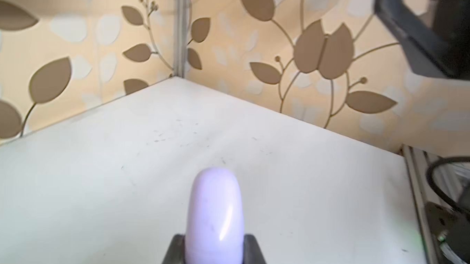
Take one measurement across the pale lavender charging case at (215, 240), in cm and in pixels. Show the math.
True size ~ 1.9 cm
Edges: (185, 239), (243, 241)
Size in the image = sqrt((243 - 185)**2 + (241 - 239)**2) = 58 px
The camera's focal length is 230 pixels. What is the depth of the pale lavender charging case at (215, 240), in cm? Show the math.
Depth = focal length * true size / size in the image = 230 * 1.9 / 58 = 7.5 cm
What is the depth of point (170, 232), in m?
0.329
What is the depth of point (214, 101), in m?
0.694
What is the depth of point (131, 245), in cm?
30.8
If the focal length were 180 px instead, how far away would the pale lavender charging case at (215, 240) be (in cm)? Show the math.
Depth = focal length * true size / size in the image = 180 * 1.9 / 58 = 5.9 cm
